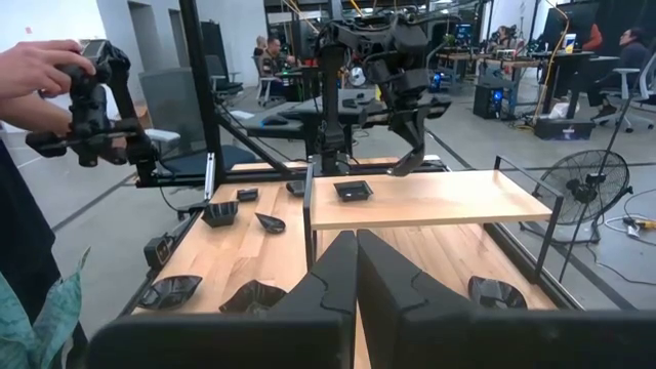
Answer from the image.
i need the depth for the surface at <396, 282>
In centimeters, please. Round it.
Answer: About 7 centimeters from the camera.
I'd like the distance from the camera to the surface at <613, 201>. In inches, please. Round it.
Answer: It's about 79 inches away.
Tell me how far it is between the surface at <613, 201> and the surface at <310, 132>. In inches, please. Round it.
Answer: I get 76 inches.
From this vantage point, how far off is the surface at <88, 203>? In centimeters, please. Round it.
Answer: 287 centimeters or so.
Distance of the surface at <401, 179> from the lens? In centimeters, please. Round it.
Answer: It's 67 centimeters away.
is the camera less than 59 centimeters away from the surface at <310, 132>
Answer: no
